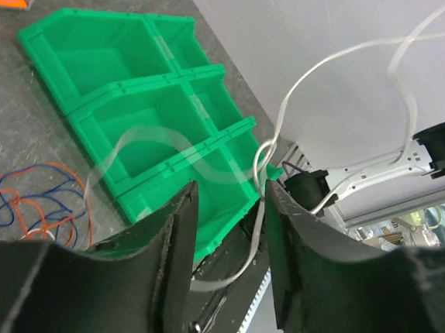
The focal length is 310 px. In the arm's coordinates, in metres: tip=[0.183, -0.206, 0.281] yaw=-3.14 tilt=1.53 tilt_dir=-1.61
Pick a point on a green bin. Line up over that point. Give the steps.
Green bin: pixel (137, 100)
Spot straight below the gripper: (44, 284)
Gap right in the picture ≈ 0.029 m
Gap up in the picture ≈ 0.250 m
Picture right, in the arm's axes = (cos(yaw), sin(yaw)) = (cos(-3.14), sin(-3.14)) = (-1.000, -0.002)
Picture up, in the arm's axes = (-sin(yaw), cos(yaw)) = (0.002, -1.000)
Move = gap right * picture right + gap up * picture up = 0.029 * (-1.000, -0.002) + 0.250 * (0.002, -1.000) = (-0.029, -0.250) m
Target = tip + move = (0.183, -0.206) + (-0.029, -0.250) = (0.154, -0.456) m
Length of the move = sqrt((-0.029)^2 + (-0.250)^2) = 0.252 m
Already lined up (within 0.02 m)? 0.252 >= 0.02, so no
